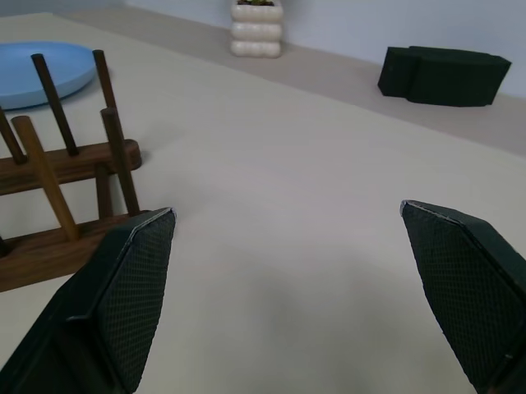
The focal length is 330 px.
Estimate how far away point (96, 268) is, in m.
0.06
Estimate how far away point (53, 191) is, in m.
0.17
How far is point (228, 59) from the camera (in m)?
0.56
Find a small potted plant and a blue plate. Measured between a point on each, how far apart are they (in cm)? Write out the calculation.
Small potted plant: at (256, 28), depth ≈ 53.7 cm
Blue plate: at (74, 78), depth ≈ 37.1 cm
Gap across the image ≈ 25.4 cm
Depth gap = 53.7 − 37.1 = 16.6 cm
Straight-line distance = √(gap across the image² + depth gap²) = √(25.4² + 16.6²) = 30.3 cm
